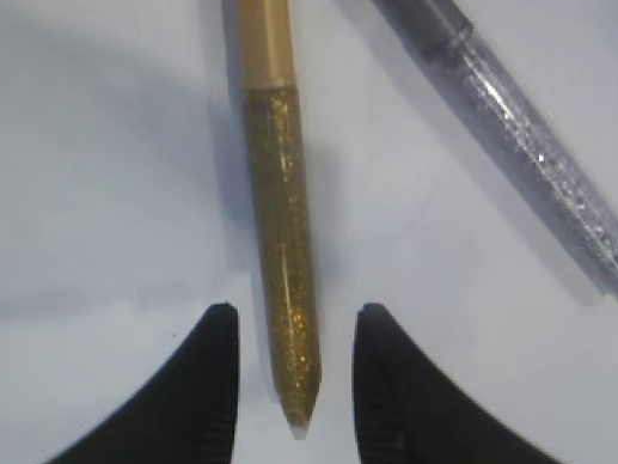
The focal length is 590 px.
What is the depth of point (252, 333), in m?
0.166
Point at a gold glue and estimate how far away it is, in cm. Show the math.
Pixel: (277, 188)
Opposite edges: (254, 191), (305, 187)
Size in pixels = sqrt((305 - 254)^2 + (191 - 187)^2) = 51 px
Physical size: about 1.3 cm
Depth = focal length * physical size / size in pixels = 590 * 1.3 / 51 = 15.0 cm
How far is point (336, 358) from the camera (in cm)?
17.1
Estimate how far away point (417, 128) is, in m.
0.158
